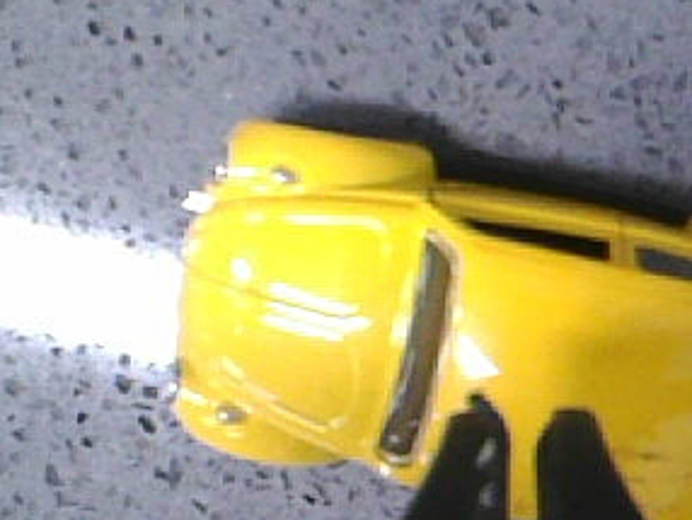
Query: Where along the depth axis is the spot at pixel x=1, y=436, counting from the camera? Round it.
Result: 0.20 meters.
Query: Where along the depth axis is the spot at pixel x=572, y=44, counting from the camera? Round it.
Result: 0.18 meters.
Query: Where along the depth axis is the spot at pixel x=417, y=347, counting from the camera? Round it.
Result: 0.15 meters.
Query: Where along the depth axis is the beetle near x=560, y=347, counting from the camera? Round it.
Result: 0.14 meters.
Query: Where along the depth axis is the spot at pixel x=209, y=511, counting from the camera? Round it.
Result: 0.19 meters.
